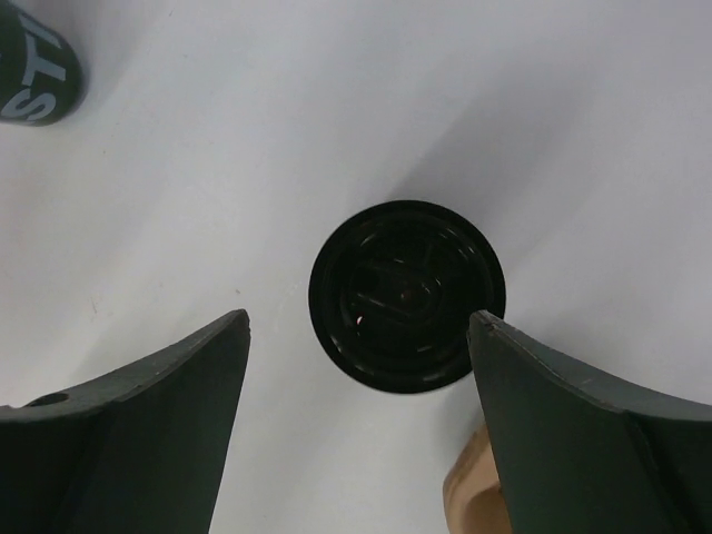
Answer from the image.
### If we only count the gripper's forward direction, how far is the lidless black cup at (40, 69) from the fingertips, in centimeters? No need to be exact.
16 centimeters

